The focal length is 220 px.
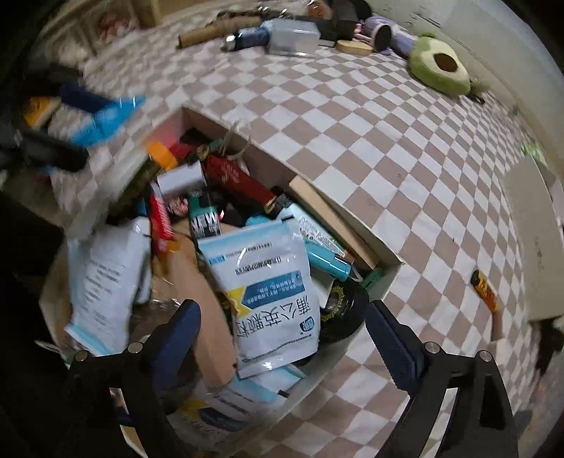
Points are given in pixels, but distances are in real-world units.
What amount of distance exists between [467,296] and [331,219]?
221mm

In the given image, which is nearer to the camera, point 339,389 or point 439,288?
point 339,389

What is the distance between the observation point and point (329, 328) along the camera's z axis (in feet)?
0.488

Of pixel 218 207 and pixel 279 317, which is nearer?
pixel 279 317

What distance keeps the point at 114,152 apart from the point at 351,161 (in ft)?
1.049

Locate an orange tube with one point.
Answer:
(485, 290)

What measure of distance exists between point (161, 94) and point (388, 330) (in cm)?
41.4

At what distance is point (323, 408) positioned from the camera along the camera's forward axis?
6.17 inches

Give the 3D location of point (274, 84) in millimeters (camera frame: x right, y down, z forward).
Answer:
(-16, -257, 285)

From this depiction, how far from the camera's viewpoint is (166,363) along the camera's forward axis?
65 mm

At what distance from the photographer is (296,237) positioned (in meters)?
0.147

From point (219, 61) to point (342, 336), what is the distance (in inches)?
18.72

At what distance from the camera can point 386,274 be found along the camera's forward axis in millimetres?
160

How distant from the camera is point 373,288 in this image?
16.1 centimetres

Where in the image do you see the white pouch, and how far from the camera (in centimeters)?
[268,289], 13.5 centimeters

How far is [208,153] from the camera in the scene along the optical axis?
17.9cm

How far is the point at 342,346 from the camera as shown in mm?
143

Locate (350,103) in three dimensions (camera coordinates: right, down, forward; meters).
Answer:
(0.104, -0.218, 0.281)

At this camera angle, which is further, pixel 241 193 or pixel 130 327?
pixel 241 193
